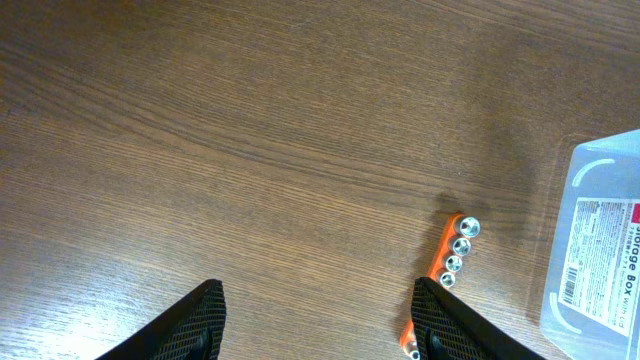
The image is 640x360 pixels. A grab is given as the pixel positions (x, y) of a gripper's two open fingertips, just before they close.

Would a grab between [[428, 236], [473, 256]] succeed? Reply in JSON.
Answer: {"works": true}

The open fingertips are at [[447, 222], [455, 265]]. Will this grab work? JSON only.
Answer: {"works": false, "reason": "too_narrow"}

